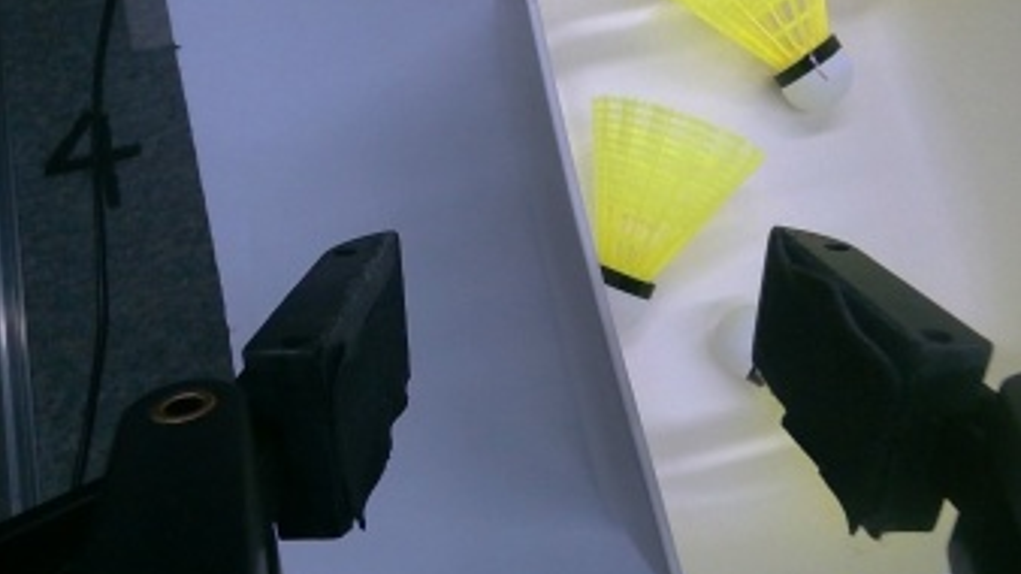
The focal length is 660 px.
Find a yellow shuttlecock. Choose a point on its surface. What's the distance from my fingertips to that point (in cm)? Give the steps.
Where the fingertips would meet: at (566, 277), depth: about 10.8 cm
Yellow shuttlecock: at (672, 161), depth: about 21.9 cm
Ahead = object depth - fingertip depth = 21.9 - 10.8 = 11.1 cm
Right of the fingertips: about 4.0 cm
Down from the fingertips: about -4.4 cm
Straight-line distance = sqrt(ahead^2 + right^2 + down^2) = sqrt(11.1^2 + 4.0^2 + (-4.4)^2) = 12.6 cm
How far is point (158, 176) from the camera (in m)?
0.937
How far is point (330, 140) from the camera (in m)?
0.270
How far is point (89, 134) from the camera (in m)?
0.946
